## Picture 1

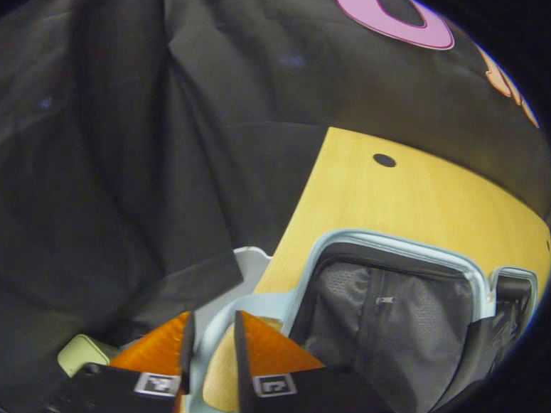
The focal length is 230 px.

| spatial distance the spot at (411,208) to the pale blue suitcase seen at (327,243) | 9 inches. |
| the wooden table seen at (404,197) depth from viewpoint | 14 inches. |
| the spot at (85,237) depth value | 14 inches. |
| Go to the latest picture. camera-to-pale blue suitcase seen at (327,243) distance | 8 inches. |
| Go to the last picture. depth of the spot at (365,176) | 16 inches. |
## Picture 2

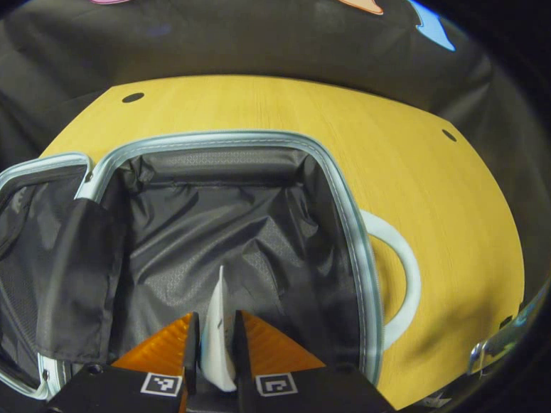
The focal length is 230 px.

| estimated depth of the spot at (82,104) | 16 inches. |
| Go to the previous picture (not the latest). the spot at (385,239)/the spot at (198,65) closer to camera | The spot at (385,239). |
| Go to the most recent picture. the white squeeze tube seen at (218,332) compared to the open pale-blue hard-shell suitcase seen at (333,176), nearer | The white squeeze tube. |
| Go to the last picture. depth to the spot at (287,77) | 19 inches. |
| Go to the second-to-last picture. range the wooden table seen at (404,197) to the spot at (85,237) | 25 inches. |
